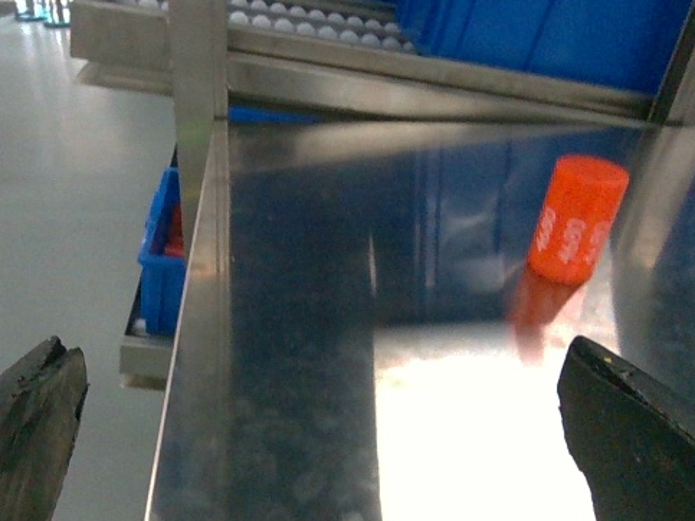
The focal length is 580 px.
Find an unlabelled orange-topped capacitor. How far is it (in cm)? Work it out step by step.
Location: (587, 189)
Endpoints: (556, 281), (597, 158)
Size in the image = √((597 − 556)² + (281 − 158)²) = 130 px
Real size ≈ 9.3 cm
Depth = focal length × real size / size in the image = 580 × 9.3 / 130 = 41.5 cm
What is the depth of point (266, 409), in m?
0.315
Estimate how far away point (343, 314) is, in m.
0.394
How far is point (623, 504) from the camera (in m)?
0.084
